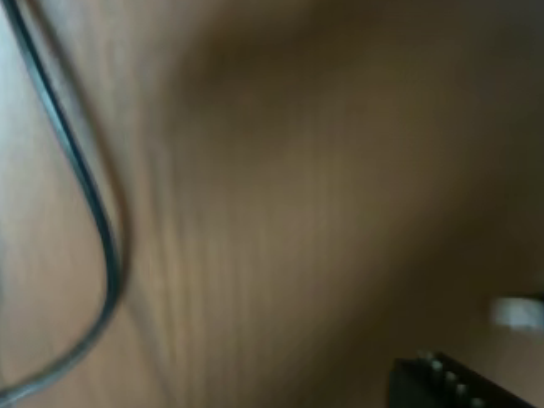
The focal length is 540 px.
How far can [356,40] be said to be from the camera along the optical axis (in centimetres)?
18.2

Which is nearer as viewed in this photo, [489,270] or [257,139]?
[257,139]

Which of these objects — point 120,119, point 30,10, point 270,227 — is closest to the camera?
point 30,10

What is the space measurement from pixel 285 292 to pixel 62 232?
0.089 meters

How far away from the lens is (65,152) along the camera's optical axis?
0.170 metres

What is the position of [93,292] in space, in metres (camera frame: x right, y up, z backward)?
(-0.067, -0.033, -0.195)

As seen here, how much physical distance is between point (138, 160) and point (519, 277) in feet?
0.549

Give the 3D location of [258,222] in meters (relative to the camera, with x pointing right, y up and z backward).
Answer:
(-0.006, -0.007, -0.201)

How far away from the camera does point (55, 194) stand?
6.89 inches

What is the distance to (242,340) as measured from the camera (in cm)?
22.2

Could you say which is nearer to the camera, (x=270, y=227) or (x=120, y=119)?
(x=120, y=119)

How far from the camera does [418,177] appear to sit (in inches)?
8.30

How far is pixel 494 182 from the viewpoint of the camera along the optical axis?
0.724ft

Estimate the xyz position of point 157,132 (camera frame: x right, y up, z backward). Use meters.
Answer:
(-0.038, 0.024, -0.176)

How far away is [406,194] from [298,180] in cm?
4.3

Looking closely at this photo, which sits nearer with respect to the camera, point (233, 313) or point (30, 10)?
point (30, 10)

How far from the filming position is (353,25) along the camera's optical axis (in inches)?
7.07

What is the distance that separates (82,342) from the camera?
0.665ft

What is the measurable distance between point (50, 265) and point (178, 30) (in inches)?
3.70

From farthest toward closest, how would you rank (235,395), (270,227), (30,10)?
(235,395)
(270,227)
(30,10)

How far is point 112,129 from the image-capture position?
6.75 inches

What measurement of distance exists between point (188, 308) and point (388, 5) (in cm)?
12.9

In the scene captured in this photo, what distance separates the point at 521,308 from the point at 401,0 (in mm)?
143
